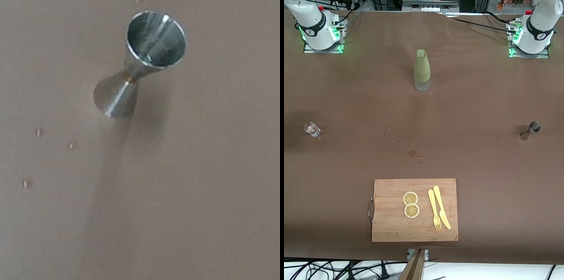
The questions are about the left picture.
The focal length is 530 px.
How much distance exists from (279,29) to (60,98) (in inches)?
10.71

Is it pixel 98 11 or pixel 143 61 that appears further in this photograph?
pixel 98 11

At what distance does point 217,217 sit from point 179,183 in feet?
0.152

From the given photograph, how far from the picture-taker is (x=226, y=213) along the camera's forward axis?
0.489 meters

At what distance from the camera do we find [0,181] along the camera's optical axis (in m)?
0.431

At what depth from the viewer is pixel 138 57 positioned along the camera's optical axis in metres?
0.451

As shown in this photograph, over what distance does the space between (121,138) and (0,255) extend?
14.4 centimetres

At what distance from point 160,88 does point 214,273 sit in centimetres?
17.8

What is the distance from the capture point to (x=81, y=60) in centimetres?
49.2

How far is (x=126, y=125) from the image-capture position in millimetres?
485

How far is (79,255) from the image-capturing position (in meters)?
0.432

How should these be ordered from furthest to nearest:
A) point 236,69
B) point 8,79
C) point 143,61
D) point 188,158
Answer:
point 236,69 > point 188,158 > point 8,79 > point 143,61

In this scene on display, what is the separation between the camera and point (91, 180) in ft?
1.497

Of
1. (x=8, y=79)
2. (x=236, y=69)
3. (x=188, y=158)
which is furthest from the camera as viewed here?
(x=236, y=69)

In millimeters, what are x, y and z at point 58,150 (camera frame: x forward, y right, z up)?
(455, -70, -9)

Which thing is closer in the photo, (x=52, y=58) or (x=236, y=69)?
(x=52, y=58)

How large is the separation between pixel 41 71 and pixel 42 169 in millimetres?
93

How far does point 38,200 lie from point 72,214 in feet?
0.099

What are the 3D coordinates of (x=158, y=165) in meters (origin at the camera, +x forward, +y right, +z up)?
(0.482, 0.017, -0.023)

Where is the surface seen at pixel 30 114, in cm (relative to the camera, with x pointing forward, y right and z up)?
(45.8, -9.6, 2.3)

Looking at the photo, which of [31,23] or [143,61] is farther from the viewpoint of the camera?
[31,23]

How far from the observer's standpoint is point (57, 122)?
18.25 inches

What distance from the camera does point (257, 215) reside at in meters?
0.498
